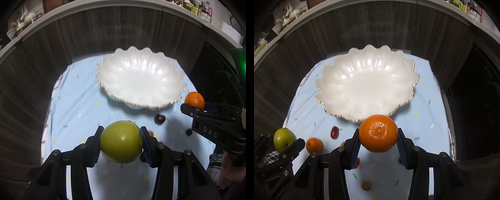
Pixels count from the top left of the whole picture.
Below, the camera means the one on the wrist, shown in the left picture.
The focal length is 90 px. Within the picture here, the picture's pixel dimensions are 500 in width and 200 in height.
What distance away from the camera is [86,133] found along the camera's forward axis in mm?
228

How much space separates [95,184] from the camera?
158mm

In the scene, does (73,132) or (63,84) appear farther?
(63,84)

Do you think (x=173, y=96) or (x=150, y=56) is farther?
(x=150, y=56)

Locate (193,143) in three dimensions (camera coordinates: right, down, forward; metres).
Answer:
(0.209, 0.114, 0.202)

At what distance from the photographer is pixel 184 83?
0.789 ft

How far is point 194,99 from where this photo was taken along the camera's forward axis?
0.131 metres

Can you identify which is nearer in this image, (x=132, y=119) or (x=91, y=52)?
(x=132, y=119)

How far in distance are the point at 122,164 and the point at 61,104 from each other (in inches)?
10.14

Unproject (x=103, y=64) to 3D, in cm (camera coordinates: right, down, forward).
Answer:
(-6.4, -13.7, 29.2)

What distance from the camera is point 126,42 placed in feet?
1.625

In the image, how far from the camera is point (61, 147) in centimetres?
19.8

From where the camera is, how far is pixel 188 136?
216mm

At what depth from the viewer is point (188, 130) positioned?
0.221m

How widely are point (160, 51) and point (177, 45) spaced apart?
0.490 feet

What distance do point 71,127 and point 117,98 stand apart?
15.6 centimetres

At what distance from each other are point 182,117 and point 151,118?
105 mm
